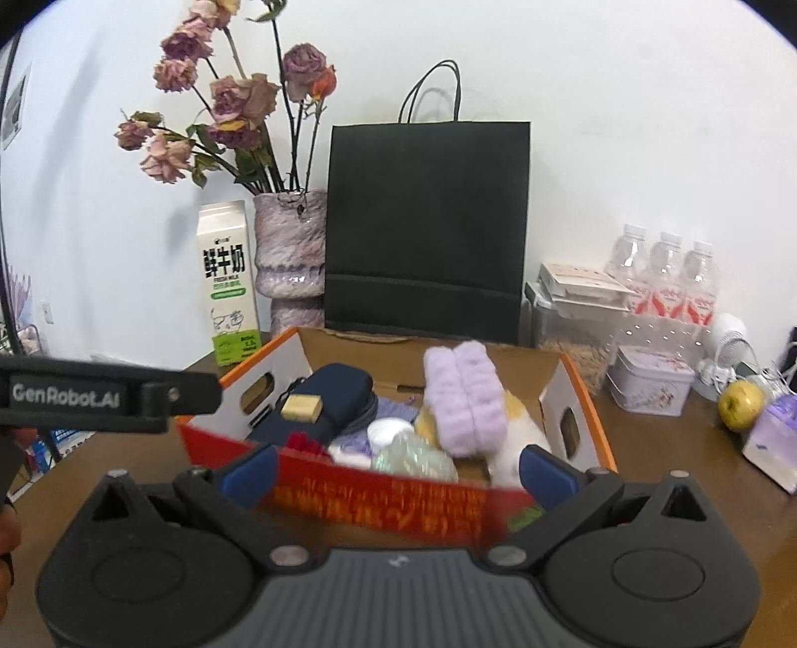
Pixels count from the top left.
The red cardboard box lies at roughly 21.8 cm from the camera.
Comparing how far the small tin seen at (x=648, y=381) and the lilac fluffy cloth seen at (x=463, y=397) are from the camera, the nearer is the lilac fluffy cloth.
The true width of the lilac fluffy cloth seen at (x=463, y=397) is 5.9 cm.
